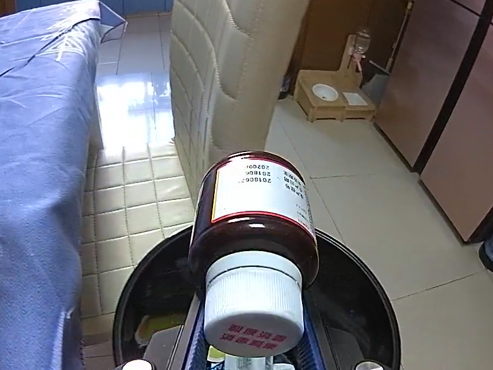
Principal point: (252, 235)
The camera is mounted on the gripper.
(1) Relative to the camera, what is the 3D location of the bottle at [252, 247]? Give three values in cm along the axes x right, y down, z forward.
Solution: 0.0, 0.9, 10.7
